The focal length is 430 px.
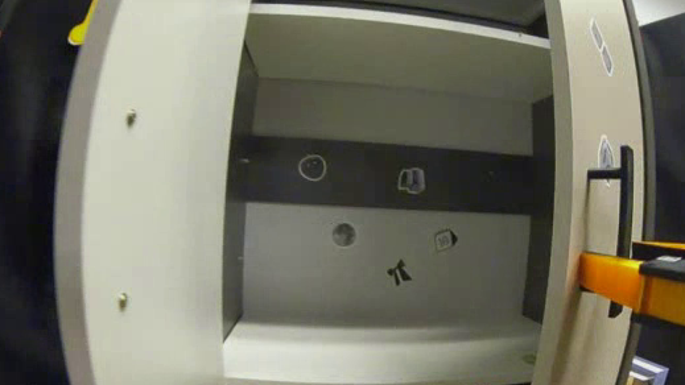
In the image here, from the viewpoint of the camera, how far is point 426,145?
2.366 feet

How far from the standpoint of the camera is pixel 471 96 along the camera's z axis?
727 mm

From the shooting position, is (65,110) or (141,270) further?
(65,110)

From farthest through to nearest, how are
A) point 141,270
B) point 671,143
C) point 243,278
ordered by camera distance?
point 671,143 > point 243,278 > point 141,270

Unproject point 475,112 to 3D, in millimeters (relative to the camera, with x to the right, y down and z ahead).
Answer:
(241, -166, 727)

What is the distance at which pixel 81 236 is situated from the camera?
0.489 feet

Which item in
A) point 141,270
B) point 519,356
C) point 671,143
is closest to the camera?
point 141,270

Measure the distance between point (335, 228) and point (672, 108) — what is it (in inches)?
45.82

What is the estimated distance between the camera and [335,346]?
546 millimetres

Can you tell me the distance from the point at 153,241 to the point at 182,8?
6.58 inches

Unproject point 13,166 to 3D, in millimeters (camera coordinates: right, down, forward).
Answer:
(-754, -71, 752)

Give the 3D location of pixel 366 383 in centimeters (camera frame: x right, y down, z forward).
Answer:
(2.4, 23.5, 41.6)

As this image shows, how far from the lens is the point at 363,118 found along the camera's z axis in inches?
28.22

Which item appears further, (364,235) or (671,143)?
(671,143)

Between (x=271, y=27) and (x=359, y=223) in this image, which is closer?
(x=271, y=27)

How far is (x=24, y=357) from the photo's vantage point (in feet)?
2.390

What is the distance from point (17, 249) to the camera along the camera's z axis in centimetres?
75.1

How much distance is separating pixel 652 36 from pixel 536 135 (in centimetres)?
94.6

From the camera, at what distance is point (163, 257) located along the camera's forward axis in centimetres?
24.6

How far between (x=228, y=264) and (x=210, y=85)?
315mm

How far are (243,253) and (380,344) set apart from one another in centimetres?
28.5

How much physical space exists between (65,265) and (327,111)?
605 millimetres

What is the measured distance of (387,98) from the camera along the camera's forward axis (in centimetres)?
72.0
